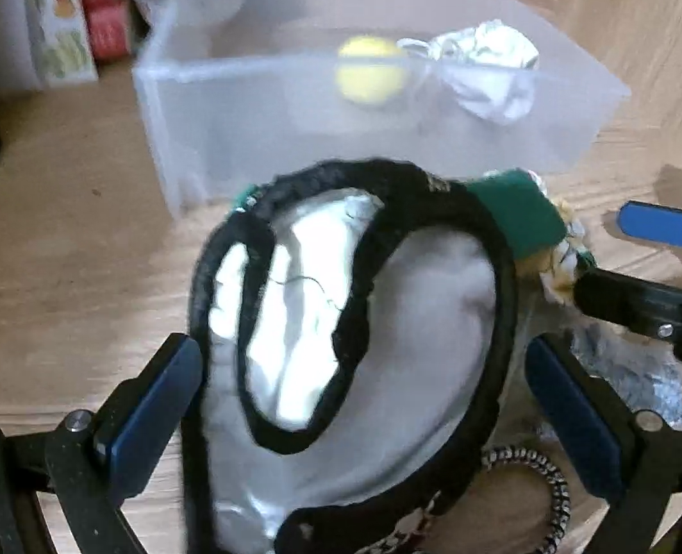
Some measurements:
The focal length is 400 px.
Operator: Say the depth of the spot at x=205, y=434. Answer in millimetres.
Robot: roughly 106 millimeters
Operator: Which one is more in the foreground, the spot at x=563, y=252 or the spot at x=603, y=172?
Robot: the spot at x=563, y=252
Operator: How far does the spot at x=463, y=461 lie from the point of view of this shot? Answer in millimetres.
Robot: roughly 91 millimeters
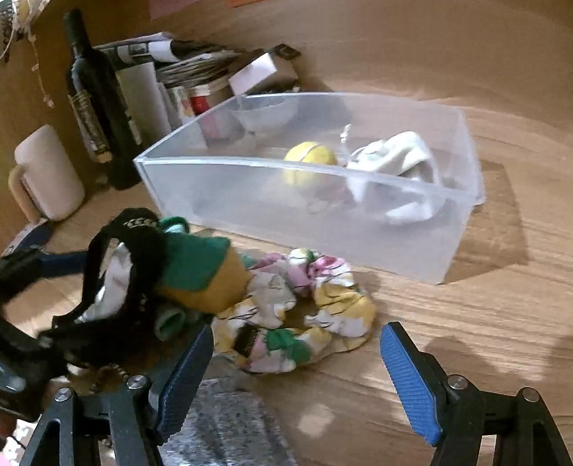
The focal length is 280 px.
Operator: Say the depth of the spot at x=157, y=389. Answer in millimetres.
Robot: roughly 64 millimeters
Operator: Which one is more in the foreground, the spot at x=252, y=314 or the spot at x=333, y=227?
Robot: the spot at x=252, y=314
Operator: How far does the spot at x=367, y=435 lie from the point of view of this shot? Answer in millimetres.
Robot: roughly 102 millimeters
